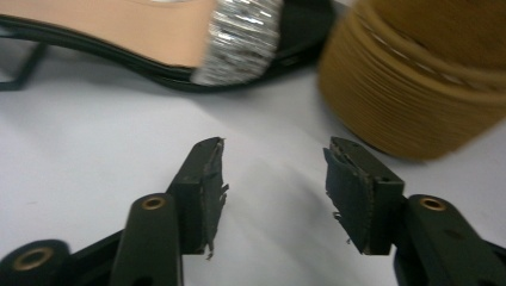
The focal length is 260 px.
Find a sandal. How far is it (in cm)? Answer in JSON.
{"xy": [190, 48], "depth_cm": 14.3}
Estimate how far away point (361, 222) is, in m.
0.071
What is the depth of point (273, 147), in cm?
13.1
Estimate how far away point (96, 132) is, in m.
0.133
